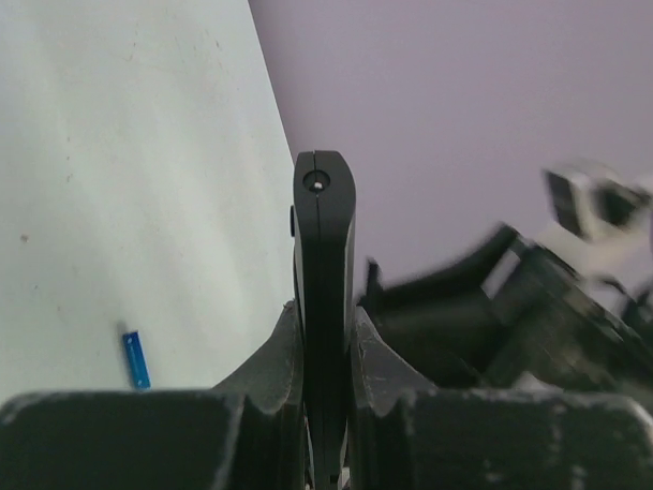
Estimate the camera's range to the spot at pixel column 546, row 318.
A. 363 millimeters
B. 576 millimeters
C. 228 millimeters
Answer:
C
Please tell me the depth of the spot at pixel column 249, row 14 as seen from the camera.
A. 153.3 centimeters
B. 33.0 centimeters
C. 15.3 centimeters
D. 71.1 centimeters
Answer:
D
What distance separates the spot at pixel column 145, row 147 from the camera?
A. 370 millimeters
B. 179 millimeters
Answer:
A
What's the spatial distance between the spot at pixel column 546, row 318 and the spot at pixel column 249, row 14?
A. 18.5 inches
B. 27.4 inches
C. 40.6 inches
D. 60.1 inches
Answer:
B
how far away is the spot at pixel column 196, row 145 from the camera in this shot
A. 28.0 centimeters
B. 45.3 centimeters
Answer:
B
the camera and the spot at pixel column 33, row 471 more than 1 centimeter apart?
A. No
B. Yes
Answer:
B
